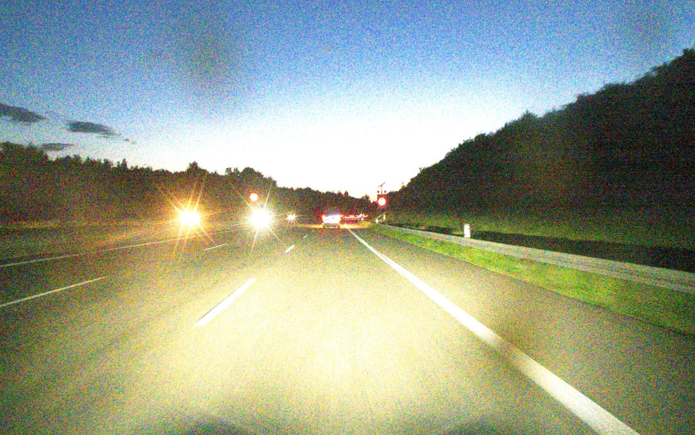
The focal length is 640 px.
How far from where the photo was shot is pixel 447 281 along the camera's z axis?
1526 centimetres

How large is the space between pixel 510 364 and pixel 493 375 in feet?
1.73

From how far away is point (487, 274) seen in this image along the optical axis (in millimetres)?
17243

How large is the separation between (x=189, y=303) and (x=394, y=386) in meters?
6.06

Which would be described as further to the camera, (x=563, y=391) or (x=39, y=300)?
(x=39, y=300)

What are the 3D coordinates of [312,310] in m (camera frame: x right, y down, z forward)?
(-0.57, 1.42, 10.28)

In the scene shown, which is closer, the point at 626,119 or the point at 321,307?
the point at 321,307

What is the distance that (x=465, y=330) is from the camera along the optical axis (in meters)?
8.76

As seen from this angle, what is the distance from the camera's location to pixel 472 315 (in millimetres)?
10048

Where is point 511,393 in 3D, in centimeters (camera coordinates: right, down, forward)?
(144, 147, 560)

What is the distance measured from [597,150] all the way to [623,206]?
11907 mm

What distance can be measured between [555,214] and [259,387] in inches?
1048

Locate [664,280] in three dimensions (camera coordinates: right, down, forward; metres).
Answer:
(5.19, 0.99, 10.46)

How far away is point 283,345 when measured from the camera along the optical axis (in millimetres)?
7457

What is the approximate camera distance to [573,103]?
235 feet

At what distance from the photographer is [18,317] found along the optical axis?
9167mm

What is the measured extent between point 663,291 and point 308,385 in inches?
311

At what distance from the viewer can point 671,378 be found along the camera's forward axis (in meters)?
6.17

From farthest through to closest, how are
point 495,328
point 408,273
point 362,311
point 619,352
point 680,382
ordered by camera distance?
point 408,273, point 362,311, point 495,328, point 619,352, point 680,382

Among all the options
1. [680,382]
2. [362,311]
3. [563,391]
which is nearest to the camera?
[563,391]

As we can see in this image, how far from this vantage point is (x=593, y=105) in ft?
202

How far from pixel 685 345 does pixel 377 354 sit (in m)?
3.88

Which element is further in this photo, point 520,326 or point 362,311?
point 362,311
